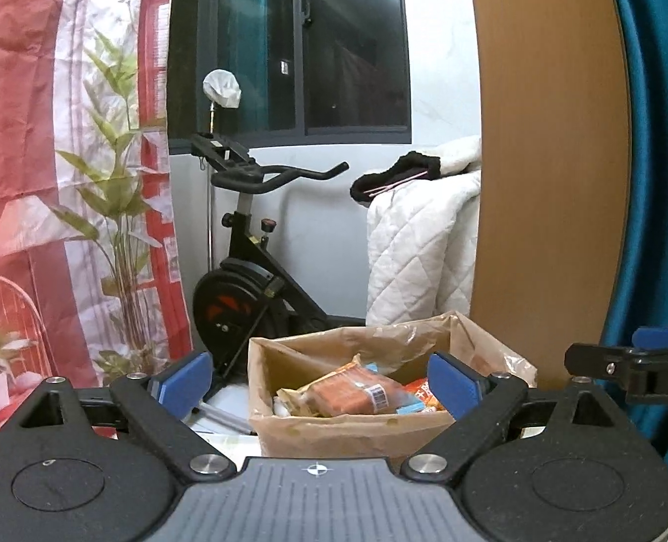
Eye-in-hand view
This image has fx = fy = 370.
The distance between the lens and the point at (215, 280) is 57.4 in.
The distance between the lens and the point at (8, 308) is 24.9 in.
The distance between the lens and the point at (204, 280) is 59.0 in.
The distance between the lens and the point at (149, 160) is 39.0 in.
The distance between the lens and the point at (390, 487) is 2.1 in.
